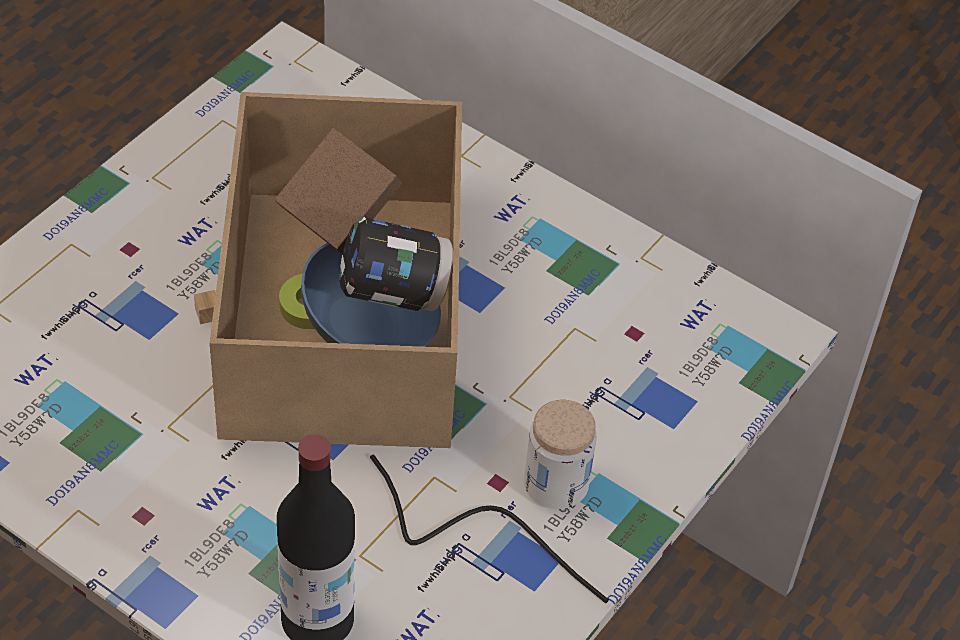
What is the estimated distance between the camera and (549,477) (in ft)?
6.905

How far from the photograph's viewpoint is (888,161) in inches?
139.33

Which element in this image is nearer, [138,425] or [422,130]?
[138,425]

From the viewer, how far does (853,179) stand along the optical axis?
2.314 metres

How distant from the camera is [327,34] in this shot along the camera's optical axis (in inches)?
109.04

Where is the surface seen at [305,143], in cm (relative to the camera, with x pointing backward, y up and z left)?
(-235.7, 21.2, 20.9)

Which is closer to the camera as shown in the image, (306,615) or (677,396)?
(306,615)

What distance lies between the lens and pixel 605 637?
287.4cm

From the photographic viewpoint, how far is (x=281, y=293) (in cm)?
230.1

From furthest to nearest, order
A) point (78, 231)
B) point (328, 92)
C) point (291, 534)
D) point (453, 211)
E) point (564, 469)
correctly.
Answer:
point (328, 92) > point (78, 231) > point (453, 211) > point (564, 469) > point (291, 534)

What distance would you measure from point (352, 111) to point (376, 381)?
37.8 cm

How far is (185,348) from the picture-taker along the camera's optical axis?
226.9 cm

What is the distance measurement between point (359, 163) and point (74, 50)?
1563 mm

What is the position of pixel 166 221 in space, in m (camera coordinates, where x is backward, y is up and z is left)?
(-2.394, 0.120, 0.382)

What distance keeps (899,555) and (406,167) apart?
109.3cm

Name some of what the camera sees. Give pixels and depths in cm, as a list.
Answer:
- bottle [316, 550]: 188.3 cm
- cube [205, 306]: 227.8 cm

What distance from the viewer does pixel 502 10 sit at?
2.510m

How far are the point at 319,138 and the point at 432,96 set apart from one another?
392mm
